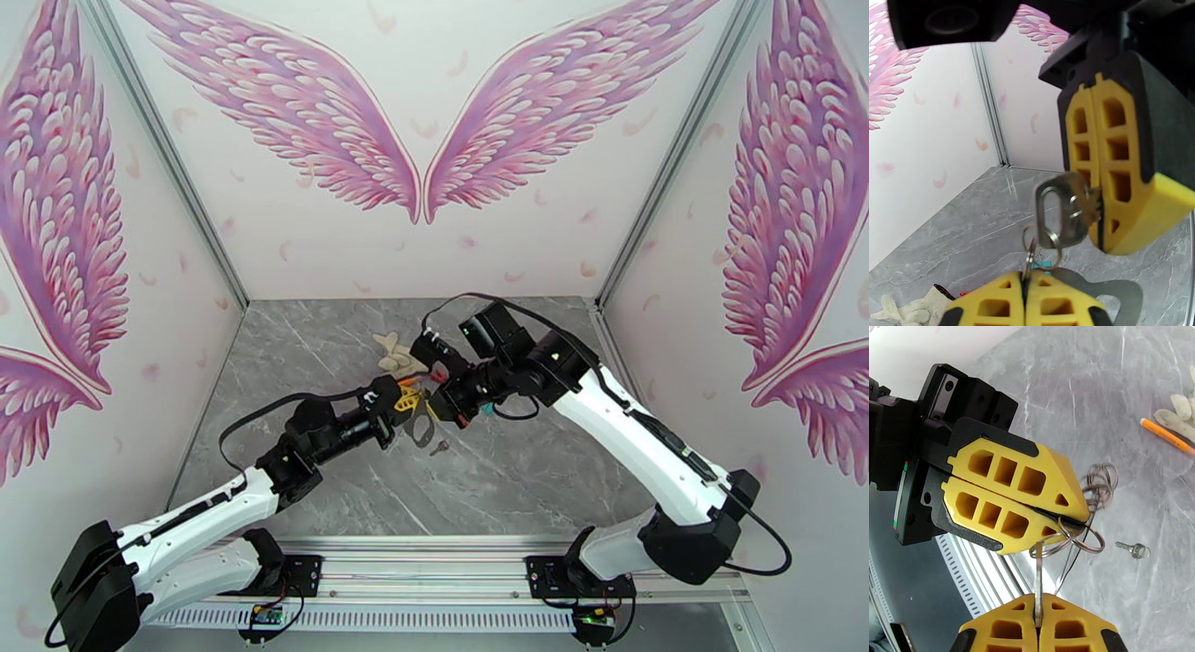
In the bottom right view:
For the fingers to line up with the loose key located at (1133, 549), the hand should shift 6.1 inches to the right.
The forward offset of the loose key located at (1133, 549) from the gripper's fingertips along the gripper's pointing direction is 7.8 inches.
